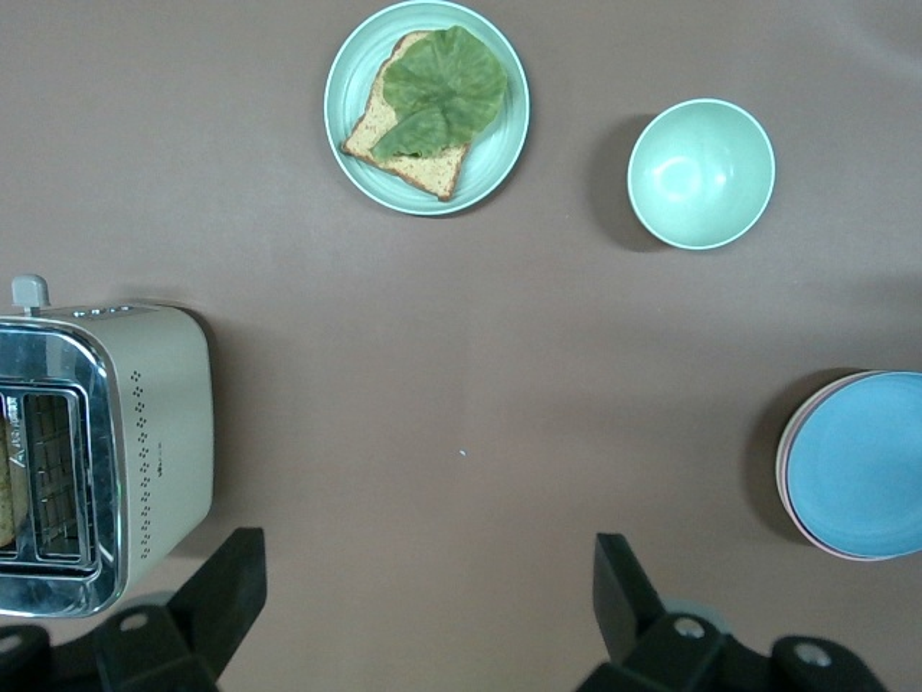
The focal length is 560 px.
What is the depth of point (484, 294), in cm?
58.4
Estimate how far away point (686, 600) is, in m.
0.628
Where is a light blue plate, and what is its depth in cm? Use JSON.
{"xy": [366, 49], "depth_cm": 54.1}
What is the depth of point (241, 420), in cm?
61.1
